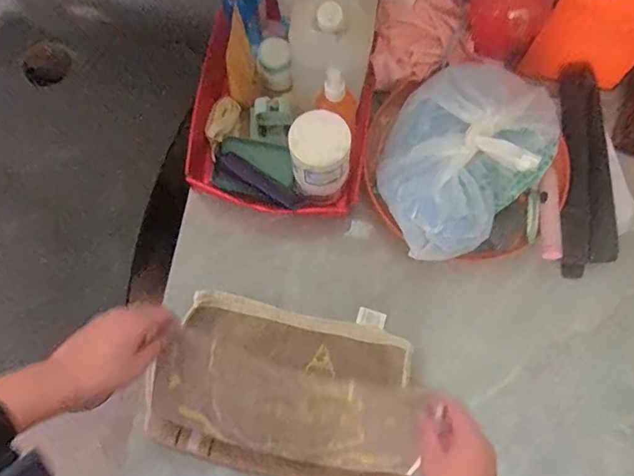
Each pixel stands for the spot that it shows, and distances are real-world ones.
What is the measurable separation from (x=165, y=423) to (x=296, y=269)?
274 mm

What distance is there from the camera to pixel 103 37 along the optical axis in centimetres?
88.1

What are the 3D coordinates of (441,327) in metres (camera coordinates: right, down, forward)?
(0.181, 0.131, 0.702)

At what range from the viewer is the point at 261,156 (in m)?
0.69

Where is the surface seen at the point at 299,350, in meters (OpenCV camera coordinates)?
(-0.024, 0.156, 0.673)

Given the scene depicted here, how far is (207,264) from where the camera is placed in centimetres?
71.6

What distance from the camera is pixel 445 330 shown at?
2.299 feet

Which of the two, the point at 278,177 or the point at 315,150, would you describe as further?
the point at 278,177

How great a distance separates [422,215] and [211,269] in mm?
316

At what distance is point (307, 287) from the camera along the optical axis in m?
0.73

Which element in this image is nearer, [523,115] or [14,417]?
[14,417]

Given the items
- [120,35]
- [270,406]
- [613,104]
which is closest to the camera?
[270,406]

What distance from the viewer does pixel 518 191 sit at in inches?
25.21

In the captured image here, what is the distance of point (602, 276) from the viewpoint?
0.70 metres

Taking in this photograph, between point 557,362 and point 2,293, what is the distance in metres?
0.92

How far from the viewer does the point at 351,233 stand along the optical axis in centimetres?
71.5

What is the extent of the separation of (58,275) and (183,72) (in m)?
0.47

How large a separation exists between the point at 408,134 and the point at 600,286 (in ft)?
1.17

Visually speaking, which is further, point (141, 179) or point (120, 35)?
point (141, 179)

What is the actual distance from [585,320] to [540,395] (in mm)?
126

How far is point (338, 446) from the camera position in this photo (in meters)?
0.54

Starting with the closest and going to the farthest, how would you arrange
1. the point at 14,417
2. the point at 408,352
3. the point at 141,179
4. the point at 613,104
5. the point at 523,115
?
the point at 14,417 < the point at 523,115 < the point at 408,352 < the point at 613,104 < the point at 141,179

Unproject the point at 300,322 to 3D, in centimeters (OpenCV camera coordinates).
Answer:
(-2.3, 11.9, 68.1)
